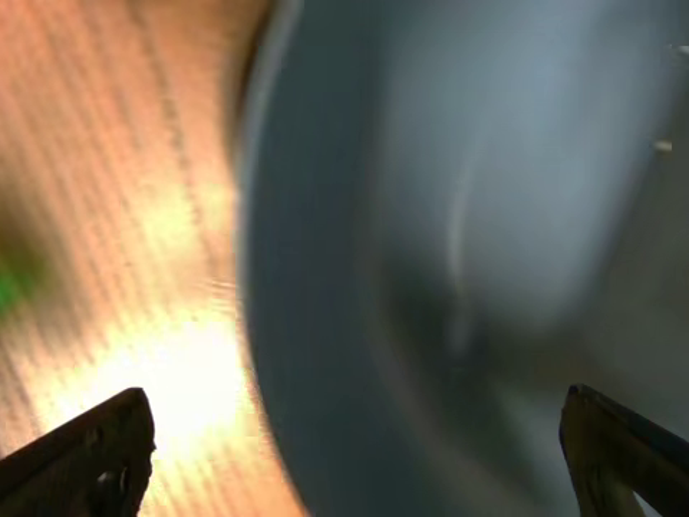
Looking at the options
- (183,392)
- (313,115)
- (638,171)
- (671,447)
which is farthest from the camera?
(183,392)

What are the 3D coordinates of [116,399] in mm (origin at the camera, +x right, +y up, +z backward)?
(-42, -26, -85)

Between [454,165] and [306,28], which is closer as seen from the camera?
[306,28]

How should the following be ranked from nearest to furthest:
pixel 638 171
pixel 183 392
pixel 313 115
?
pixel 313 115 < pixel 638 171 < pixel 183 392

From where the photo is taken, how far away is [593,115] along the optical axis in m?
0.116

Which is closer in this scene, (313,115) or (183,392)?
(313,115)

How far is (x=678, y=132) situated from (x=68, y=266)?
0.174 meters

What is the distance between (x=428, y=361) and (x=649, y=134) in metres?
0.080

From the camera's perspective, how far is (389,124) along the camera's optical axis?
0.111 m

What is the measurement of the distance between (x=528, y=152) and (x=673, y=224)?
41 mm

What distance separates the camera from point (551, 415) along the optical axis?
4.93 inches

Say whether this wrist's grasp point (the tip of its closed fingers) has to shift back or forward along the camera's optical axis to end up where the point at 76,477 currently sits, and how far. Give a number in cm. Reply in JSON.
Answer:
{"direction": "back", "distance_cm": 2.4}

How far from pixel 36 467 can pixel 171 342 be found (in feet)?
0.258

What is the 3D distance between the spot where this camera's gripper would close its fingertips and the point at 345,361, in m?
0.018

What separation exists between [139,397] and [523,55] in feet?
0.378

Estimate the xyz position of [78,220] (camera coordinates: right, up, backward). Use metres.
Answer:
(-0.080, 0.011, -0.140)

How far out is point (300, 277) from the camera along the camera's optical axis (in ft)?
0.331

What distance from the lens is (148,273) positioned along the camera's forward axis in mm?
139

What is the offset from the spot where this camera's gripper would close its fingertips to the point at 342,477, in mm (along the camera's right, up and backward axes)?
(-1, -12, -3)

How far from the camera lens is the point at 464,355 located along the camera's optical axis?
126 mm

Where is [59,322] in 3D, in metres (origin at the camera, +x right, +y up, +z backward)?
(-0.089, -0.020, -0.145)

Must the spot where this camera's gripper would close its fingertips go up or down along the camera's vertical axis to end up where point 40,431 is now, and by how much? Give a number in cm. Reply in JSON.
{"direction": "down", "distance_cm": 2.1}

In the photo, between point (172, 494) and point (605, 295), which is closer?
point (605, 295)

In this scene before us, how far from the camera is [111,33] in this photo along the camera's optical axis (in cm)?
13.3

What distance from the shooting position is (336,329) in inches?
4.32

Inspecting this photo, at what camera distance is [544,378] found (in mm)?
125

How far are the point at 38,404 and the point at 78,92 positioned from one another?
9.8cm
